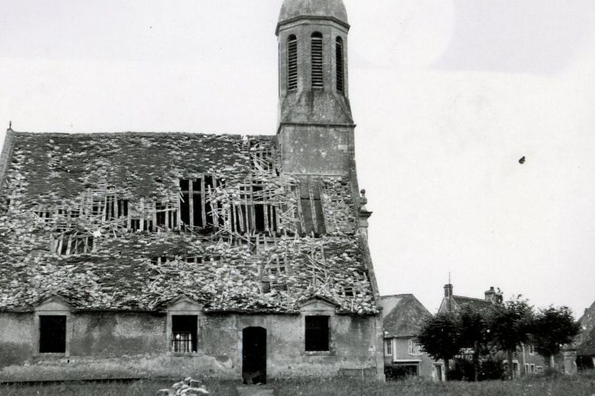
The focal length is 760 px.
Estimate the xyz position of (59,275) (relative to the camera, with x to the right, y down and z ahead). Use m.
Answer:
(-9.56, 3.10, 30.31)

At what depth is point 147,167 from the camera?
3533cm

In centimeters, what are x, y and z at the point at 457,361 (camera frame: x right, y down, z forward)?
(859, 879, 4064)

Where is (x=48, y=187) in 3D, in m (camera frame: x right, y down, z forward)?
(-11.10, -0.49, 33.70)

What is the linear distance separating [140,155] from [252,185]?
18.6ft

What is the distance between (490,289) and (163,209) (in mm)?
33559

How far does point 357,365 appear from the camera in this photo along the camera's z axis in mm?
30689

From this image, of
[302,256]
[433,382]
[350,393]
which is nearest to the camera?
[350,393]

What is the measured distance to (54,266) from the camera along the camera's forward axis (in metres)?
30.6

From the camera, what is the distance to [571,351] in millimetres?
42886

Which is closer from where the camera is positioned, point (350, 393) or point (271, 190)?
point (350, 393)

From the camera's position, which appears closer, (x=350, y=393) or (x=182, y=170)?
(x=350, y=393)

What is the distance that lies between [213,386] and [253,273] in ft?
21.2

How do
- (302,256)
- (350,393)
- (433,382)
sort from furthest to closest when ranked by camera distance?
(302,256) > (433,382) > (350,393)

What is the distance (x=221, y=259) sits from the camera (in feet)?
105

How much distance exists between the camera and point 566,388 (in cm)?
2214

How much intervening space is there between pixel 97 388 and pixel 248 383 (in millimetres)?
8212

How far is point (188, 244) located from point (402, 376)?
18.6m

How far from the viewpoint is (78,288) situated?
29.9m

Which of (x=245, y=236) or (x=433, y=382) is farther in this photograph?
(x=245, y=236)

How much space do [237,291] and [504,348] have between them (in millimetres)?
14610

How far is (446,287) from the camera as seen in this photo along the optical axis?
2405 inches

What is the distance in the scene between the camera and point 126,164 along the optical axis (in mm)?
35363
